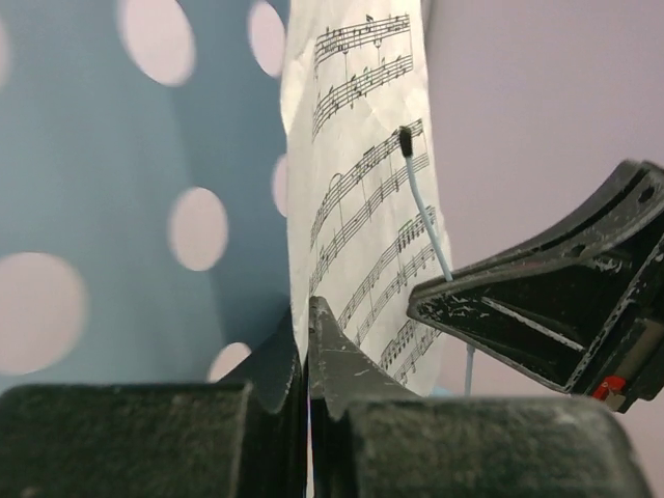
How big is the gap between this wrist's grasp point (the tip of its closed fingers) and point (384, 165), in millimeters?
60

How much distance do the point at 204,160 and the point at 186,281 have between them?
0.096ft

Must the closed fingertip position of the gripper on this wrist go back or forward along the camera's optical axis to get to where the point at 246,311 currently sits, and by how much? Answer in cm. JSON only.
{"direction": "back", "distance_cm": 2.5}

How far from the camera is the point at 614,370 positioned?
19.3cm

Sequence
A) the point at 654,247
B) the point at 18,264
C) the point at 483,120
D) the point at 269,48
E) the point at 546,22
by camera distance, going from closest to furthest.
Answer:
the point at 18,264, the point at 269,48, the point at 654,247, the point at 546,22, the point at 483,120

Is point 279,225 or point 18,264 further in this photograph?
point 279,225

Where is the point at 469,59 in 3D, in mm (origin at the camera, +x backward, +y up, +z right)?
(-743, 310, 224)

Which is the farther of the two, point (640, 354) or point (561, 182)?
point (561, 182)

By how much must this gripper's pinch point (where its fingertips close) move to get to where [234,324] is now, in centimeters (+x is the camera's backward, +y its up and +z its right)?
(2.9, -0.1, -1.9)

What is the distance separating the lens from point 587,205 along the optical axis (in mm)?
214

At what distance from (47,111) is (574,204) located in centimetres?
71.8

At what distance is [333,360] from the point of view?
3.62 inches

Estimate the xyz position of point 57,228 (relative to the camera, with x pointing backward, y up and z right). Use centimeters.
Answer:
(-7.4, 0.3, -4.7)

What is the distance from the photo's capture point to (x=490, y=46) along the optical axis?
0.712 metres

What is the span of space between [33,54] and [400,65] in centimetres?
12.3

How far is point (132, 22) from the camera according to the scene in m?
0.086

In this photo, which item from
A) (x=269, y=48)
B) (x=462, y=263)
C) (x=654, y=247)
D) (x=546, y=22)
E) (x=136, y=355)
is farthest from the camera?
(x=462, y=263)

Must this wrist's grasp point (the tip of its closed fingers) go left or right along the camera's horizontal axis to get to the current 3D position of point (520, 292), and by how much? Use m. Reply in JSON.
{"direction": "right", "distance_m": 0.092}

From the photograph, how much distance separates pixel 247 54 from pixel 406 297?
0.139 m

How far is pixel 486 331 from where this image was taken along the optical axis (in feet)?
0.722

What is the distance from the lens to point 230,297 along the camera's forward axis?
0.117 m

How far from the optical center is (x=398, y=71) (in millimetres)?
161

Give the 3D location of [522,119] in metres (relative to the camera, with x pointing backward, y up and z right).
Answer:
(-0.700, 0.198, 0.291)

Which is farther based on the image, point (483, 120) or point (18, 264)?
point (483, 120)

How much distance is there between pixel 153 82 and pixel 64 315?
5.0cm

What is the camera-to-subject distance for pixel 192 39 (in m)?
0.101

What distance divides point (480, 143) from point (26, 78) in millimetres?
764
